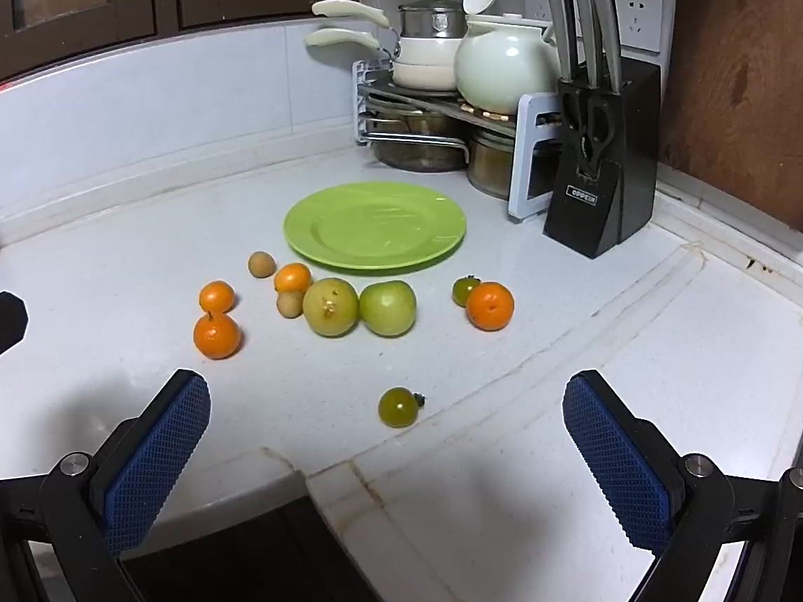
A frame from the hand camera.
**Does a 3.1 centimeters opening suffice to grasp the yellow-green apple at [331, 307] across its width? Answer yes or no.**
No

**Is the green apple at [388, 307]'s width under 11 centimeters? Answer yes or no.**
Yes

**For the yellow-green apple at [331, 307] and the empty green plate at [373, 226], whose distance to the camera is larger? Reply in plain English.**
I'd go with the empty green plate.

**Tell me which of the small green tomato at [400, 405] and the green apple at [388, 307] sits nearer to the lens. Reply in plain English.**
The small green tomato is closer to the camera.

